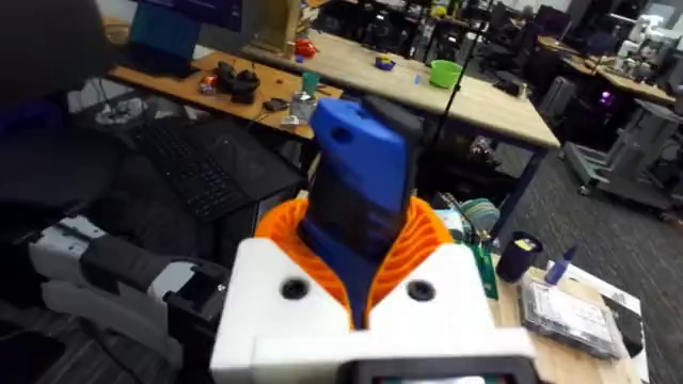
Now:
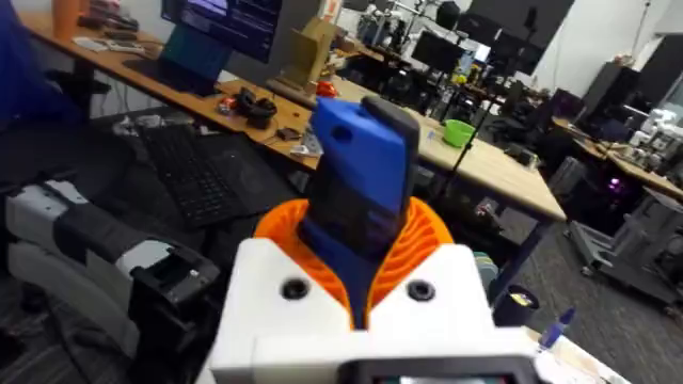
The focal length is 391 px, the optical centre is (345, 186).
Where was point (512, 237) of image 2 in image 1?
[509, 170]
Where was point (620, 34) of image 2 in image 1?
out of view
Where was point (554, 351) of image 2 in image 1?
[560, 286]
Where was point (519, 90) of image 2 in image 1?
[501, 12]
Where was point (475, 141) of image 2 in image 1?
[463, 80]
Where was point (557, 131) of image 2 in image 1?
[544, 52]
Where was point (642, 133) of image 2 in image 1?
[630, 43]
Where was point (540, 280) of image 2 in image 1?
[540, 205]
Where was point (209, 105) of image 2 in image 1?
[190, 86]
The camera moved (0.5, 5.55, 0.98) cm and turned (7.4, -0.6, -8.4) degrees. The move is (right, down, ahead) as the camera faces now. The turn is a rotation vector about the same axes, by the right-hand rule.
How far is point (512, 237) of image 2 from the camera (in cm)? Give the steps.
Match in image 1: (509, 170)
Lens distortion: small
Without the rotation = (509, 170) rotated by (-7.4, 0.6, 8.4) degrees = (512, 245)
Disparity in y = 245 − 237 = 8 px, too small to triangulate
Estimated depth ≈ 347.5 cm
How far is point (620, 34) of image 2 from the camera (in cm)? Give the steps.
Match in image 1: out of view, so can't triangulate
Estimated depth ≈ 617.2 cm
